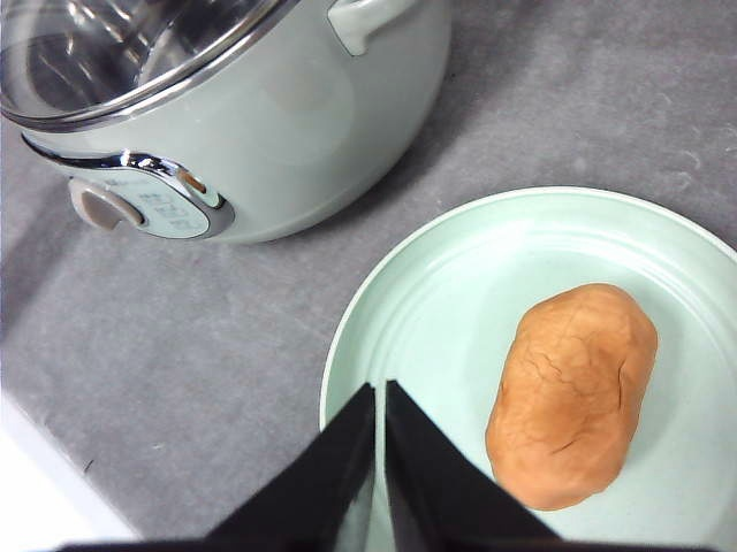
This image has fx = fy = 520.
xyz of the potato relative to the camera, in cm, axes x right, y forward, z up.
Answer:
(6.4, 18.1, -5.0)
